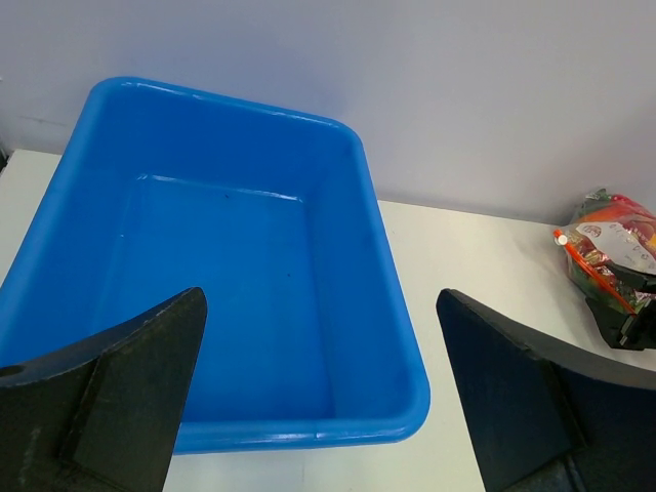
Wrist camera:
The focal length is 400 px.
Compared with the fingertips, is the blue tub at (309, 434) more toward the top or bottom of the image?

bottom

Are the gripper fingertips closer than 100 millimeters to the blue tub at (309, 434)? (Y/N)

N

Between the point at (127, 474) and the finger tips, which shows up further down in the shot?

the point at (127, 474)

